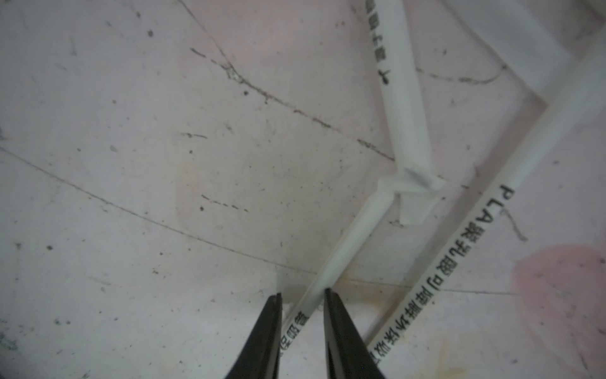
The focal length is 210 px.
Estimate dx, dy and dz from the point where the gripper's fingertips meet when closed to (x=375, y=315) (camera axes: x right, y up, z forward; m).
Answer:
(0.036, -0.007, 0.006)

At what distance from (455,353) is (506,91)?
4.36 inches

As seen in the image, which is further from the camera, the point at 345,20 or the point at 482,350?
the point at 482,350

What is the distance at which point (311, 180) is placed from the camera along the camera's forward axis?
0.296ft

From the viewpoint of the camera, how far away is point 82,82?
88 millimetres

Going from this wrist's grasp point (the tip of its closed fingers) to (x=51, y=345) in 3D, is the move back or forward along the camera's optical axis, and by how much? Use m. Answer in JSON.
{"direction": "forward", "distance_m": 0.024}

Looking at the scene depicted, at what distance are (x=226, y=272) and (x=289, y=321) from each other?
0.125 ft

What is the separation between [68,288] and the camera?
11.0cm

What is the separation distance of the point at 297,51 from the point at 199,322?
5.00 inches

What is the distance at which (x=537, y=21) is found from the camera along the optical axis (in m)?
0.072

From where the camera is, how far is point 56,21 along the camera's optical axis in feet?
0.277

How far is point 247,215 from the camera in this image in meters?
0.096

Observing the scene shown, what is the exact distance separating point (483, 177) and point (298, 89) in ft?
0.264

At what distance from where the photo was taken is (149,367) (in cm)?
11.7

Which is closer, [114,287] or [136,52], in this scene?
[136,52]

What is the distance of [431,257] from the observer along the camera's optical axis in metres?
0.094

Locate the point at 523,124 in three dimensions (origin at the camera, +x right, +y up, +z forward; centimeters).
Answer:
(8.4, 2.2, 7.9)

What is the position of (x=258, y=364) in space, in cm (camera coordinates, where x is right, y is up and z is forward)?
(-1.2, -4.7, 6.1)

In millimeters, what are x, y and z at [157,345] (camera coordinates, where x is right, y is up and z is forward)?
(-77, -79, 114)

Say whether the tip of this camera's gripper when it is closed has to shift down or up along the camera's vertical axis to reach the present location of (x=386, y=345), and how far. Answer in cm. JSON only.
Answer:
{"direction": "down", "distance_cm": 2.2}

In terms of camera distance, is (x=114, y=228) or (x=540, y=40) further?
(x=114, y=228)

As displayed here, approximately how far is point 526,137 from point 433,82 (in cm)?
4.1

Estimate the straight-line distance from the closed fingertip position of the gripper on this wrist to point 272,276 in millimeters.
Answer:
18

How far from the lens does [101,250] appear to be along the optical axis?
0.341 feet

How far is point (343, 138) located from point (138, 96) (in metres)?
0.086
